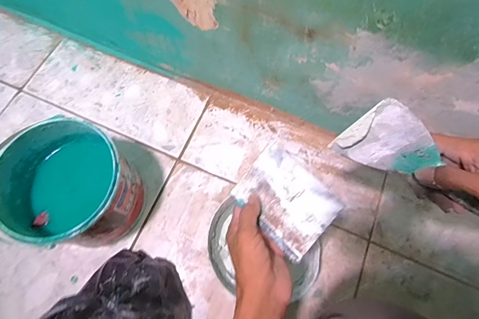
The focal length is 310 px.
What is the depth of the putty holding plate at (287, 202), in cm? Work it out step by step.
Edges: (253, 162), (321, 234)
Actual size ≈ 12.2 cm
Size in the image = sqrt((321 - 253)^2 + (234 - 162)^2) = 99 px
Depth = focal length * actual size / size in the image = 310 * 12.2 / 99 = 38.2 cm
